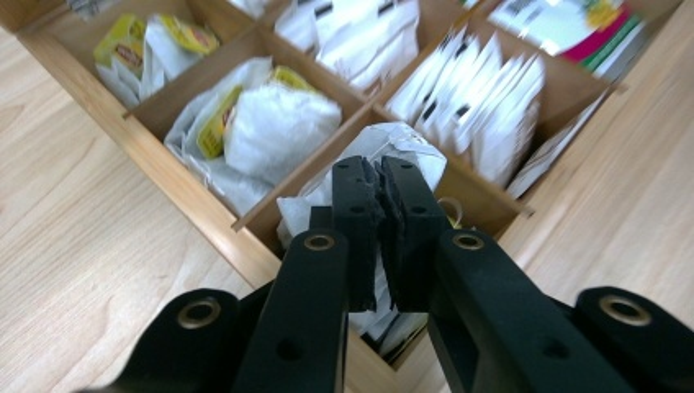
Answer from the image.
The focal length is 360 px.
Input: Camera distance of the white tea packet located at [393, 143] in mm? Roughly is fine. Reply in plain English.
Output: It's about 113 millimetres away.
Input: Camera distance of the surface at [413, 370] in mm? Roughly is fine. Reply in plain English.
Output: It's about 101 millimetres away.
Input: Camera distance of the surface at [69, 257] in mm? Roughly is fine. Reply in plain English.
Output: It's about 195 millimetres away.
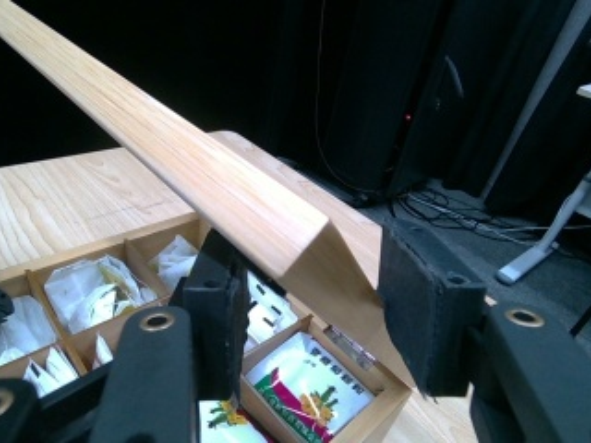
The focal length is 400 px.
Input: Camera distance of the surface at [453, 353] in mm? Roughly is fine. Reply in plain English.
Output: It's about 75 millimetres away.
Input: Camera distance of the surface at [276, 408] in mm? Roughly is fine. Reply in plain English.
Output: It's about 229 millimetres away.
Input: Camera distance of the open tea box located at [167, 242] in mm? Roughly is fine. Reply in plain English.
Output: It's about 336 millimetres away.
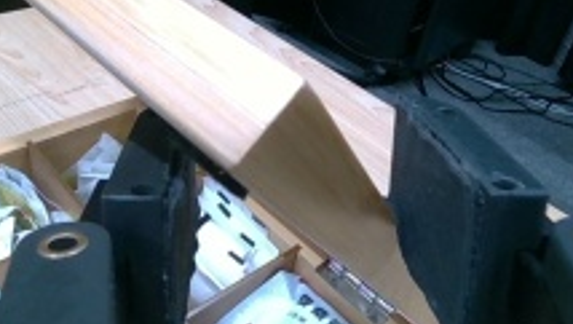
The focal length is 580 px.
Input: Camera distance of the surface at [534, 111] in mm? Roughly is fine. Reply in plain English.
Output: It's about 1989 millimetres away.
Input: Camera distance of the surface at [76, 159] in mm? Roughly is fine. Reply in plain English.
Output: It's about 332 millimetres away.
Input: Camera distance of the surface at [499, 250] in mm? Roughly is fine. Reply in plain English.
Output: It's about 75 millimetres away.
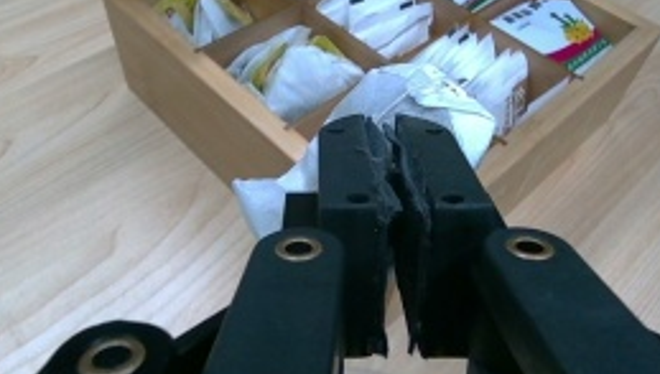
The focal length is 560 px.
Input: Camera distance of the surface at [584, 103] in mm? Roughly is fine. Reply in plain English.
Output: It's about 274 millimetres away.
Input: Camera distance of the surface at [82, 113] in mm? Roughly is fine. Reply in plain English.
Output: It's about 348 millimetres away.
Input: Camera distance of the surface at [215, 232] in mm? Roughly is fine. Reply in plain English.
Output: It's about 300 millimetres away.
